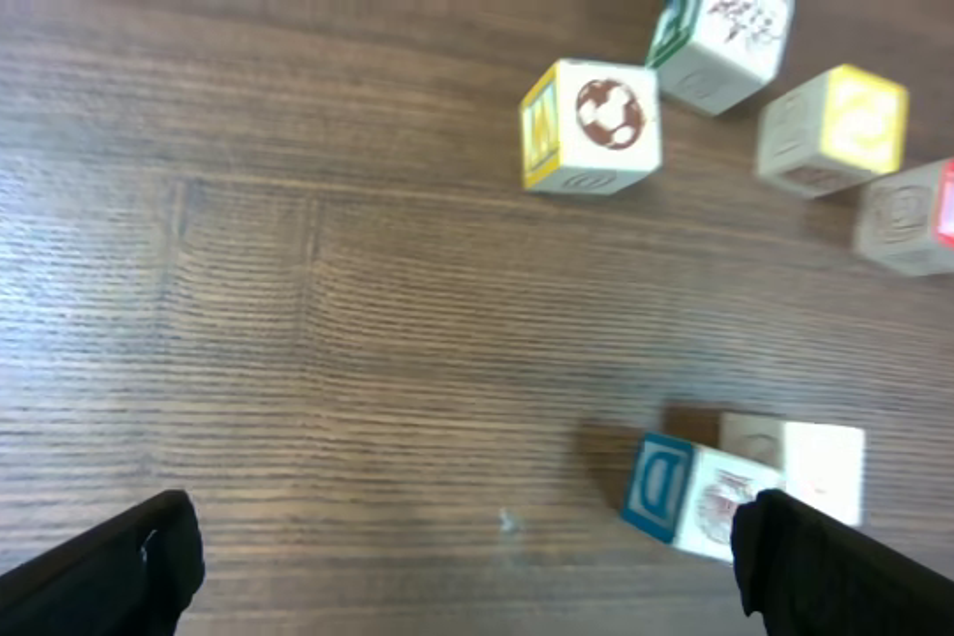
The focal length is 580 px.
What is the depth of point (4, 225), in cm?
14.7
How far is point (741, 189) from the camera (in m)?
0.205
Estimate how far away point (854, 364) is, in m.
0.214
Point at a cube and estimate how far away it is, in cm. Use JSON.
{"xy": [590, 105], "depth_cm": 15.7}
